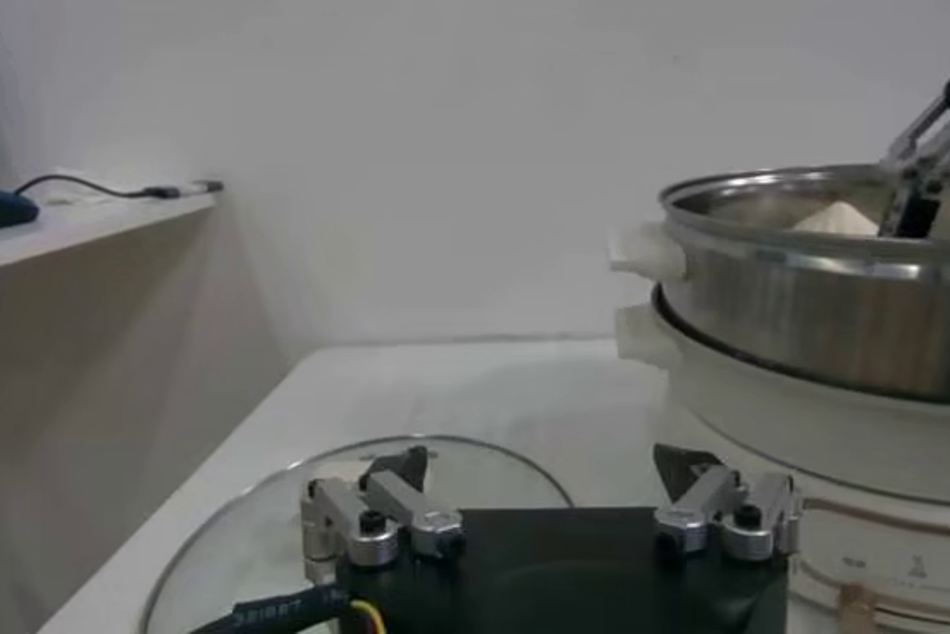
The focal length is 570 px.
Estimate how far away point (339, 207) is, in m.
0.70
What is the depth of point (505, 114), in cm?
64.3
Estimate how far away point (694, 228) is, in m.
0.32
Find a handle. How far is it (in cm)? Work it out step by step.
Pixel: (642, 252)
Edges: (608, 251), (684, 251)
Size in pixels = 684 − 608 = 76 px
Real size ≈ 4.8 cm
Distance from the camera = focal length × real size ÷ size in pixels = 570 × 4.8 ÷ 76 = 36.0 cm
